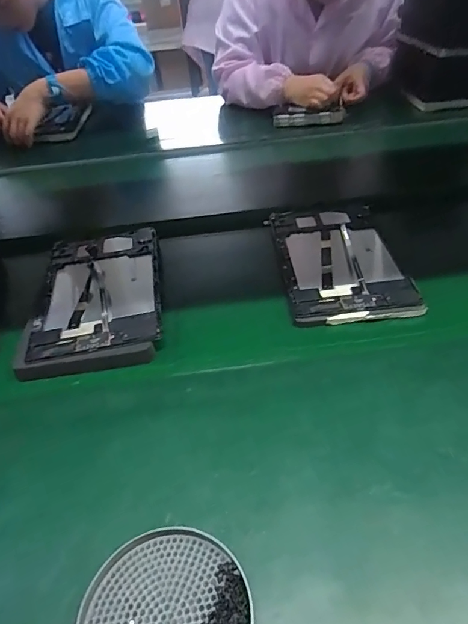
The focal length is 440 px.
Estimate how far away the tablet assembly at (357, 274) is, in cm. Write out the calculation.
Edge pixels: (270, 215), (425, 313)
Actual size: about 25.1 cm
Size in the image = sqrt((425 - 270)^2 + (313 - 215)^2) = 183 px
Distance = focal length * actual size / size in the image = 440 * 25.1 / 183 = 60.3 cm
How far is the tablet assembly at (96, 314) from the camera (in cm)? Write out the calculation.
Edge pixels: (88, 239), (88, 372)
Actual size: about 17.3 cm
Size in the image = 372 - 239 = 133 px
Distance = focal length * actual size / size in the image = 440 * 17.3 / 133 = 57.2 cm
